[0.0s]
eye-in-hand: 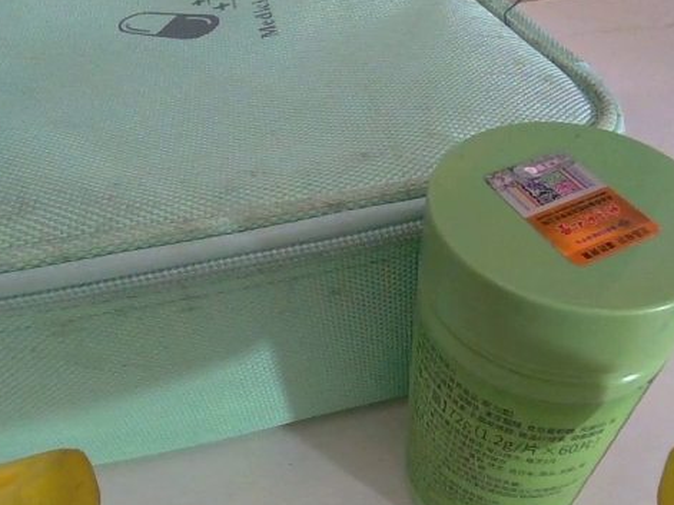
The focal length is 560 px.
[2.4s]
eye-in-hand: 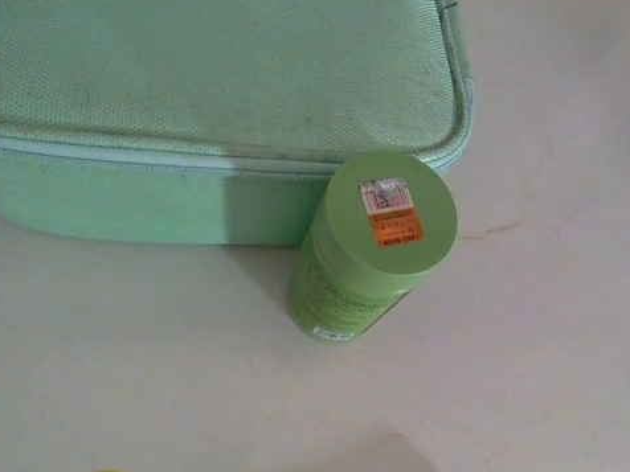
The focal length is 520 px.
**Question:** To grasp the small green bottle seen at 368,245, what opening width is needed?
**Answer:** The small green bottle seen at 368,245 is roughly 1.7 in across.

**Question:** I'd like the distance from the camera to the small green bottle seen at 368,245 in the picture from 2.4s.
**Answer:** The distance between the lens and the small green bottle seen at 368,245 in the picture from 2.4s is 6.8 in.

